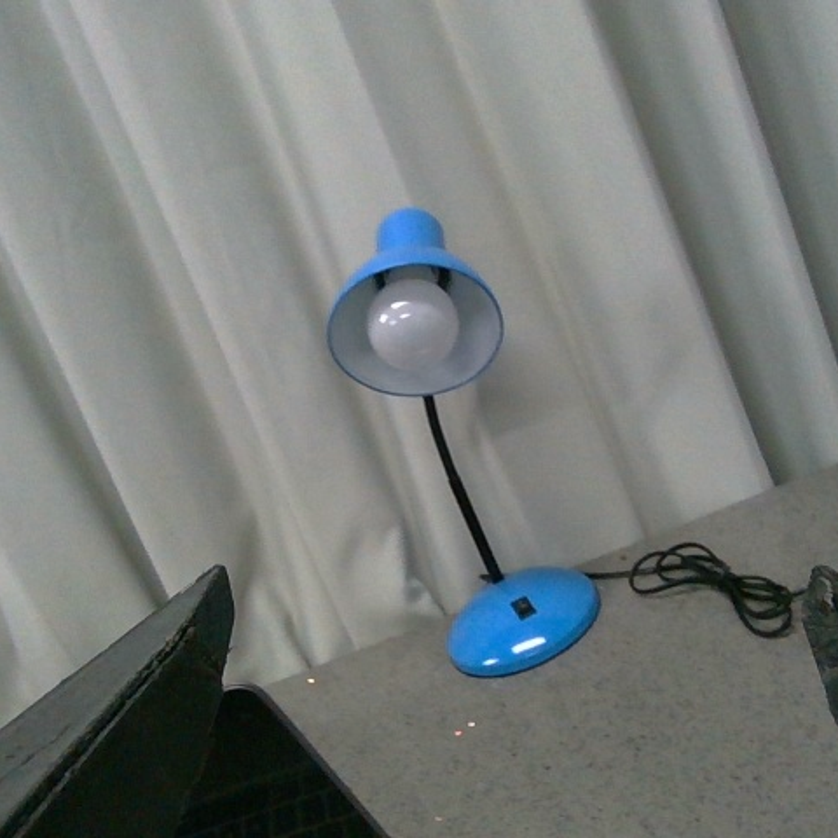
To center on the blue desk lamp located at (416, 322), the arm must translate left.
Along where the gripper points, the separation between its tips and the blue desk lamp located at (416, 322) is 34 cm.
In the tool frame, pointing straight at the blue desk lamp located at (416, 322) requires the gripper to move down.
